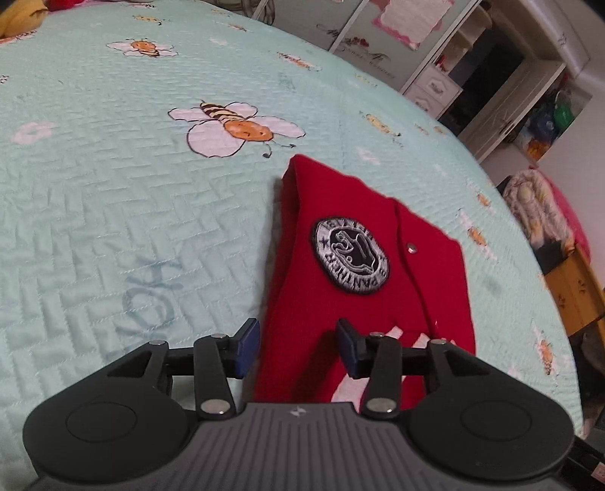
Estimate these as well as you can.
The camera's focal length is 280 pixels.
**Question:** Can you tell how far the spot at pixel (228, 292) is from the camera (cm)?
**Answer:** 19.0cm

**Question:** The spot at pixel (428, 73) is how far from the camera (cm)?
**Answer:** 179.6cm

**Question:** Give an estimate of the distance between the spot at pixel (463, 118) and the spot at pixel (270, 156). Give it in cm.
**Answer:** 385.6cm

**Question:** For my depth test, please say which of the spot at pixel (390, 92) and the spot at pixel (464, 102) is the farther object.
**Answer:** the spot at pixel (464, 102)

